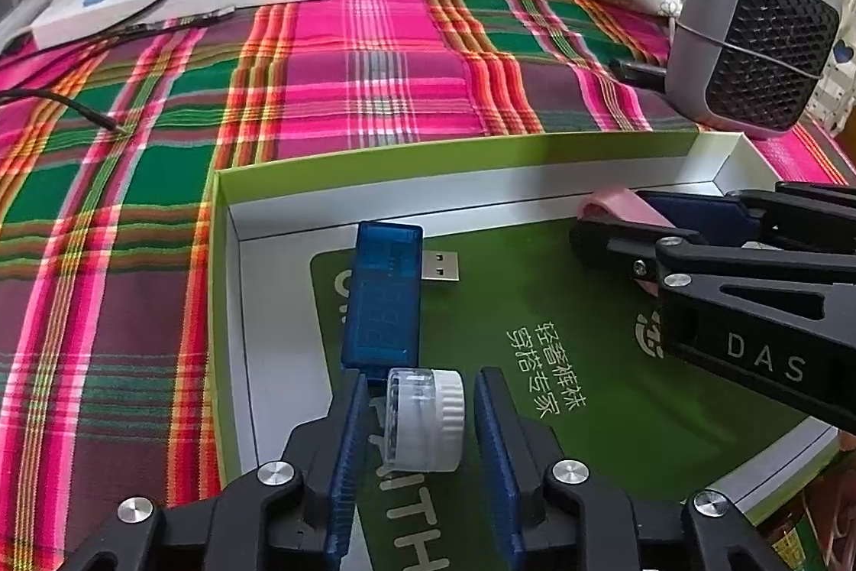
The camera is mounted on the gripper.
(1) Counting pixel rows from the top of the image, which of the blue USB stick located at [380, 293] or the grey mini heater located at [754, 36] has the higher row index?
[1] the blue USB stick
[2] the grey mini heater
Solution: 1
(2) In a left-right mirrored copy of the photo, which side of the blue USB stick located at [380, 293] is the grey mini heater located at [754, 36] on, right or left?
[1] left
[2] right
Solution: 1
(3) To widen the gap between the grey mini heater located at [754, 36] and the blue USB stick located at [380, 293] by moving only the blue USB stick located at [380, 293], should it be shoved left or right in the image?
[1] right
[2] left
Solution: 2
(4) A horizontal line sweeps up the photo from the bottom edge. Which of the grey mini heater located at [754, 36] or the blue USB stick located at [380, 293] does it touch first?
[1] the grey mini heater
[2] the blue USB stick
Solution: 2
